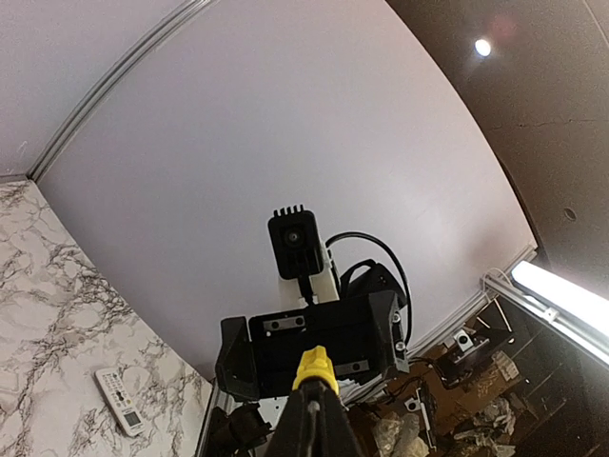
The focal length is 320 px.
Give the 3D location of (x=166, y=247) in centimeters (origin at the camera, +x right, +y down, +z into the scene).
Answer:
(-33.5, 2.8, 69.6)

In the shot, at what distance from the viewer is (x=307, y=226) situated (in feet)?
0.790

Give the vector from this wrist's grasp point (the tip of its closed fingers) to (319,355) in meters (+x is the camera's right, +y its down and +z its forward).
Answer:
(0.003, 0.005, 0.055)

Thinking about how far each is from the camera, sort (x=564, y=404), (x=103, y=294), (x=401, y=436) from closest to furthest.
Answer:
(x=103, y=294) < (x=401, y=436) < (x=564, y=404)

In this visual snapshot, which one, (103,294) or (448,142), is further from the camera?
(448,142)

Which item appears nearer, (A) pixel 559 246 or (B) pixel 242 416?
(B) pixel 242 416

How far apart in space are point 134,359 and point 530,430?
4.337 m

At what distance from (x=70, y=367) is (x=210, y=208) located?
0.438 meters

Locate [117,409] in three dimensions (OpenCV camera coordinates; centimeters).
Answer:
(-32.5, 29.4, 42.0)

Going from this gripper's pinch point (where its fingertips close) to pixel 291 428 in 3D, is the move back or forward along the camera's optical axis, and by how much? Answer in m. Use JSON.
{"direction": "back", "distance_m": 0.024}

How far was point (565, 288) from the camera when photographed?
0.486 metres

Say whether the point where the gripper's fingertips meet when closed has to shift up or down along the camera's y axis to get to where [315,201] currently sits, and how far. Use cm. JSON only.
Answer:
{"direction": "up", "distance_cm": 12.7}

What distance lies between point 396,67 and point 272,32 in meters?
0.293

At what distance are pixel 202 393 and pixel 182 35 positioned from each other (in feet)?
2.767

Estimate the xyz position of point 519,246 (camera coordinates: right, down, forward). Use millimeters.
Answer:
(584, 31, 773)

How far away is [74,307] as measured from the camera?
510 millimetres

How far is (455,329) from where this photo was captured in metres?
0.799

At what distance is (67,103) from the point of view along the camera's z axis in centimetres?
53.9

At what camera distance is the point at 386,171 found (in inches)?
27.80

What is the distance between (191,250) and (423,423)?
2.376 ft

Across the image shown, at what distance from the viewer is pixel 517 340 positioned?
9.118ft

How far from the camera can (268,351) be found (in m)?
0.247

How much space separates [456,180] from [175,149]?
661mm

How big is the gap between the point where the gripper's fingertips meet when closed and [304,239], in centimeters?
15.8

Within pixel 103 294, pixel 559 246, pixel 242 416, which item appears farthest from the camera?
pixel 559 246

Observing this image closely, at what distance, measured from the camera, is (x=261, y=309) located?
743 mm

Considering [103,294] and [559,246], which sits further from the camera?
[559,246]
